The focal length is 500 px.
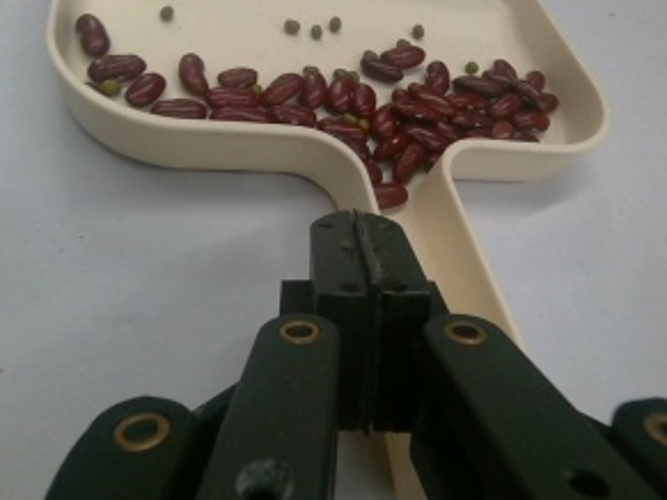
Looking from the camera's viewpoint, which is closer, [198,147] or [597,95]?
[198,147]

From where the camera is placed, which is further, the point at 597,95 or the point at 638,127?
the point at 638,127

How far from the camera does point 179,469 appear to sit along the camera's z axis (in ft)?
0.160

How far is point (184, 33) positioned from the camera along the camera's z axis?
16.1 cm

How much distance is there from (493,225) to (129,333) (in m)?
0.110

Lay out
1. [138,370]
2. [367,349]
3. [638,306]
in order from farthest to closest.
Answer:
[638,306], [138,370], [367,349]

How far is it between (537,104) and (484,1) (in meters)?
0.073

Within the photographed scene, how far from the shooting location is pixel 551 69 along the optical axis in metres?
0.194

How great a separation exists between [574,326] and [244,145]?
0.344 ft

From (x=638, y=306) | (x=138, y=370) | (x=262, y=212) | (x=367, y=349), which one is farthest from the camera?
(x=638, y=306)

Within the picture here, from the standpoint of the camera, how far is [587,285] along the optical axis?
0.156 m

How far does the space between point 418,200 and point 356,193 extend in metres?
0.026

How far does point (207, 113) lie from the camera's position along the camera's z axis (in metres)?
0.142

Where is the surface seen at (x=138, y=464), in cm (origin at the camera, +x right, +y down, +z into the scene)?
(-1.9, 2.1, 4.8)

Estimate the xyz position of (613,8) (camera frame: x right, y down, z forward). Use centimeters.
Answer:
(14.2, -12.3, 26.1)

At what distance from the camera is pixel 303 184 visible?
0.144 metres

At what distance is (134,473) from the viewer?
47 mm

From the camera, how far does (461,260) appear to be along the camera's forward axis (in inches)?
4.89

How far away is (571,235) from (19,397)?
16.0 centimetres

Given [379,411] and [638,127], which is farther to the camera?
[638,127]

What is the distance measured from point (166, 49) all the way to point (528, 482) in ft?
0.509

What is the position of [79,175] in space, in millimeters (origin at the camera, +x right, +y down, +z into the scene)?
(-66, -19, 124)

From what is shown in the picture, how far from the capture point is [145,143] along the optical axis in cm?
12.1
